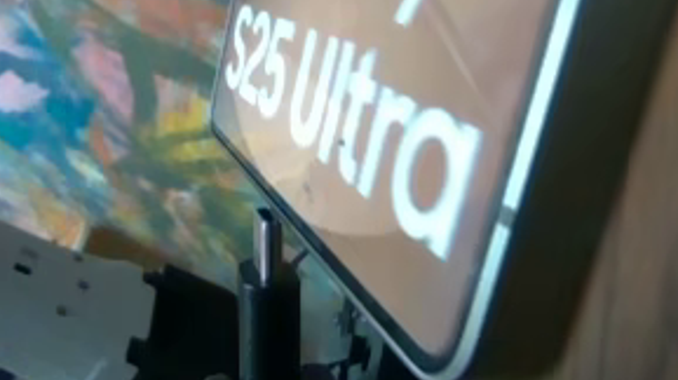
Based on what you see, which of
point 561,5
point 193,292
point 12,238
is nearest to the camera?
point 561,5

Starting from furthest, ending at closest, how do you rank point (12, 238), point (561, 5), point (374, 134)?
point (12, 238)
point (374, 134)
point (561, 5)

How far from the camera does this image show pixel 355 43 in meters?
0.076

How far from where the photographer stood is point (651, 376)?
339mm

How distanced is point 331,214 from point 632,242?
1.098 ft

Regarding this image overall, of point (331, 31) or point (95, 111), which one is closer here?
point (331, 31)

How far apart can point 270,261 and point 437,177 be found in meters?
0.037

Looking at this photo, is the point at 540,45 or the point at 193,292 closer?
the point at 540,45

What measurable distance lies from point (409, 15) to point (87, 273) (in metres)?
0.326

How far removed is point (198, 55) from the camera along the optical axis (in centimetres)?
109.0

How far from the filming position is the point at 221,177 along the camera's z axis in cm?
136.0

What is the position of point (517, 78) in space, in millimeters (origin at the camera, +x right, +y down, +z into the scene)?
(12, -7, 52)

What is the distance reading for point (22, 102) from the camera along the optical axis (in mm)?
1303

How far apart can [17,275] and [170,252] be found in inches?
53.58

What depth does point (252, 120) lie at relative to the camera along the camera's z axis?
0.103 meters

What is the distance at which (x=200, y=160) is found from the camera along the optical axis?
1329 mm

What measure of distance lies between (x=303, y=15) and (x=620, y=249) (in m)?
0.328

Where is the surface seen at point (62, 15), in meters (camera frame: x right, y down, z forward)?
(-0.410, -0.259, 1.077)

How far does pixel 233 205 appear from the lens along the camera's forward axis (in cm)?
143.8

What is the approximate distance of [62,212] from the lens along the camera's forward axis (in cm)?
164.0

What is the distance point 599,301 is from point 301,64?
325mm

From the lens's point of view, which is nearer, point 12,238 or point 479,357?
point 479,357

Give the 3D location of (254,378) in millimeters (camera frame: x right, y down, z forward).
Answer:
(-11, 23, 93)
